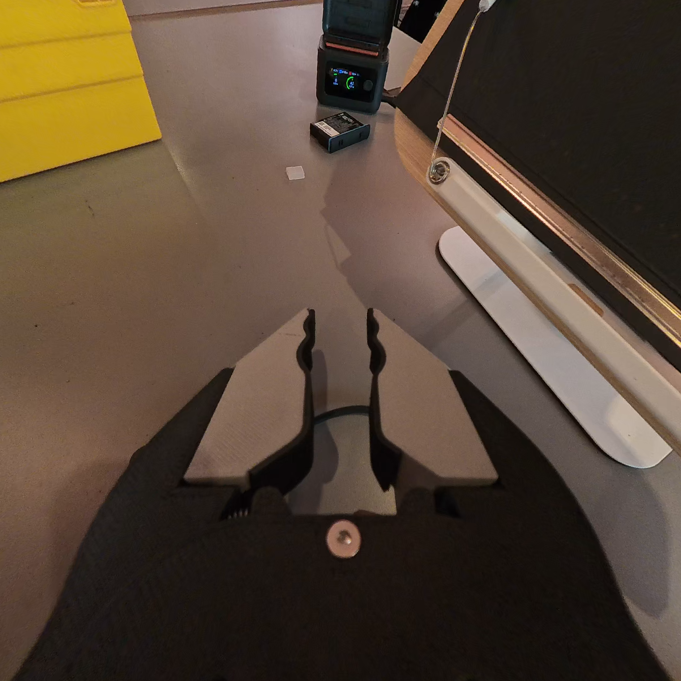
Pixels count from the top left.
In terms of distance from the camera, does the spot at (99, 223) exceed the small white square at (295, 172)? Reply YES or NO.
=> NO.
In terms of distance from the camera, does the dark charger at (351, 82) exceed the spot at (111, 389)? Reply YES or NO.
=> YES.
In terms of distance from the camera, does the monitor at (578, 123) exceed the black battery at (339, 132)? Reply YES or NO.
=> NO.
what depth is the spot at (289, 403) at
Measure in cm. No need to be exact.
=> 8
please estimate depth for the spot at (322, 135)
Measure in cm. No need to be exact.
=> 30
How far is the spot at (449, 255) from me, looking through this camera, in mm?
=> 254
